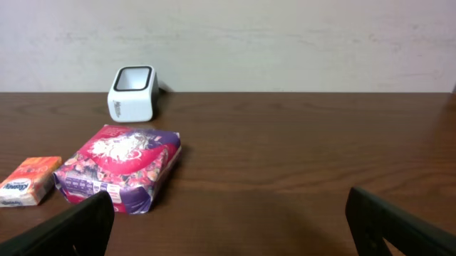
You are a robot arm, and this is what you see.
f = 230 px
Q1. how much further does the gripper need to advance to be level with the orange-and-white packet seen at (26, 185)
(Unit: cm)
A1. Ignoring sideways offset, the orange-and-white packet seen at (26, 185) is ahead of the fingertips along the tool axis by 16.1 centimeters.

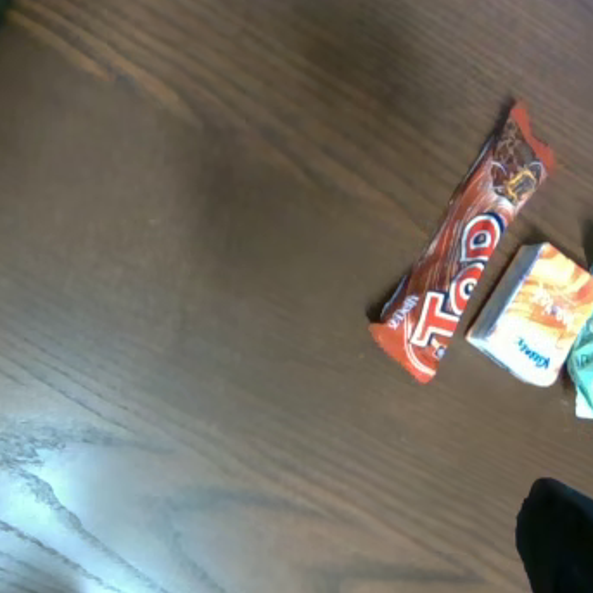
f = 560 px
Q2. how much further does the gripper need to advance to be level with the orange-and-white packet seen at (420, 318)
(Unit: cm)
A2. Ignoring sideways offset, the orange-and-white packet seen at (420, 318) is ahead of the fingertips along the tool axis by 22.4 centimeters.

